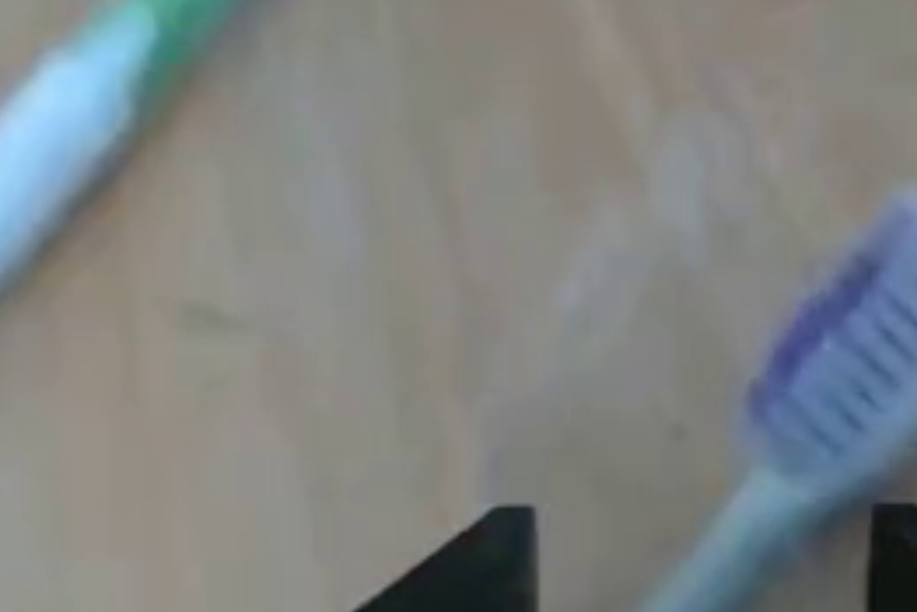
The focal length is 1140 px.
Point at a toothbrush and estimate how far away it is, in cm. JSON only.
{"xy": [50, 141], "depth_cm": 15.8}
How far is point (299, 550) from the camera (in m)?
0.128
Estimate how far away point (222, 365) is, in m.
0.140
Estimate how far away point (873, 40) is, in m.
0.126
